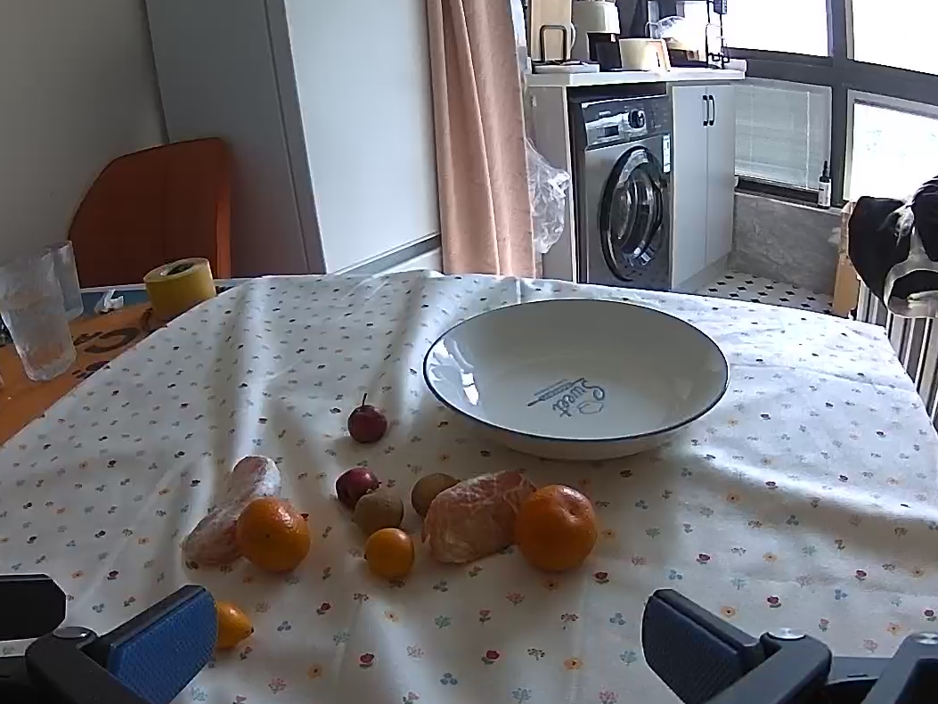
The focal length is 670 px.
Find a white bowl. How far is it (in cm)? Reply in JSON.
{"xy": [558, 377], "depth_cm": 48.0}
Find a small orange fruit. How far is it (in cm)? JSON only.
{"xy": [558, 534], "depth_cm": 30.8}
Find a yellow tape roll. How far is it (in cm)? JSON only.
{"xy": [182, 284], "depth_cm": 69.7}
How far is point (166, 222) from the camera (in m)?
1.27
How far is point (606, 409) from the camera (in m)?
0.44
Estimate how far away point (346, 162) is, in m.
1.18
